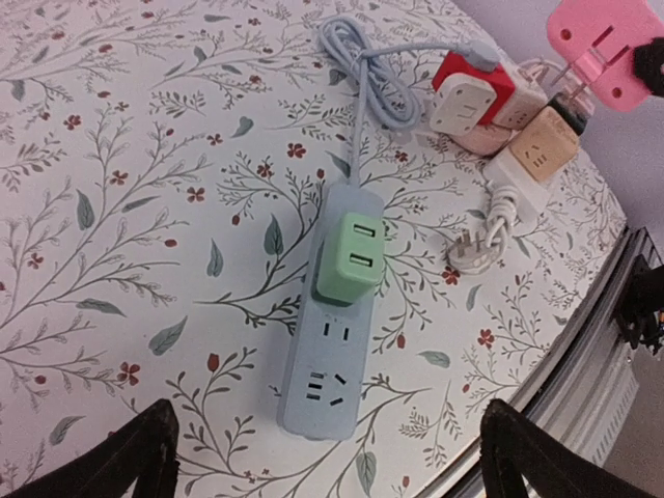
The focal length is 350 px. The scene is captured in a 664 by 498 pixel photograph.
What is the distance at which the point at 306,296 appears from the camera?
0.214 metres

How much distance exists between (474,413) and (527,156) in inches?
10.53

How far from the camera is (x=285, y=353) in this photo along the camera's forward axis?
0.221m

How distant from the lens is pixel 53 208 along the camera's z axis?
0.203m

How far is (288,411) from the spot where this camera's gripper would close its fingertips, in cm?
9.9

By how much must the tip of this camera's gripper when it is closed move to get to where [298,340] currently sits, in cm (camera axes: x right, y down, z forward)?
(-1.8, 0.3, 10.7)

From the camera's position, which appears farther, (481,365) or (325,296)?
(481,365)

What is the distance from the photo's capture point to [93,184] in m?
0.221

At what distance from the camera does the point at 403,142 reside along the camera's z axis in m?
0.338

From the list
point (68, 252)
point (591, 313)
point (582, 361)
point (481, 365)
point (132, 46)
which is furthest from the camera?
point (591, 313)

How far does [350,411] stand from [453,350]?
0.113m

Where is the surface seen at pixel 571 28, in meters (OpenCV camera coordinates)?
(0.118, -0.105, 0.122)

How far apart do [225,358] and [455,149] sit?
0.312 metres

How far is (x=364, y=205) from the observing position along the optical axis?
254mm

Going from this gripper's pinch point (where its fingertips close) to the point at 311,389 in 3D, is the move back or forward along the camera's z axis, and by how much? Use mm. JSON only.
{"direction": "forward", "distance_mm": 97}

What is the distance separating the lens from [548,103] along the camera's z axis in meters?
0.348

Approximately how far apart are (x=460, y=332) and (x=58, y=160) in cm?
35.2

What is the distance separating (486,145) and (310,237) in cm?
23.3

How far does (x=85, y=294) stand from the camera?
191 millimetres

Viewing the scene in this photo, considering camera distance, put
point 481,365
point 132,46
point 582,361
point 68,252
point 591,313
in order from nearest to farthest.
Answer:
point 68,252
point 481,365
point 132,46
point 582,361
point 591,313

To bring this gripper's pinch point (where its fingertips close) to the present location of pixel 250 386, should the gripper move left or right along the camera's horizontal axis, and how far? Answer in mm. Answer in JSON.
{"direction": "left", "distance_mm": 49}

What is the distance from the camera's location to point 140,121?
0.833 ft

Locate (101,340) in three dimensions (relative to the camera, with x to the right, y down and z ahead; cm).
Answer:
(-14.2, 6.0, 18.4)

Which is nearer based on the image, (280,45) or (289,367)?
(289,367)

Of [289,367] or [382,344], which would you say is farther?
[382,344]

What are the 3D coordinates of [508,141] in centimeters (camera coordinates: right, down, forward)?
(20.9, -11.9, 36.3)

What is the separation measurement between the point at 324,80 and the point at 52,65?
286mm
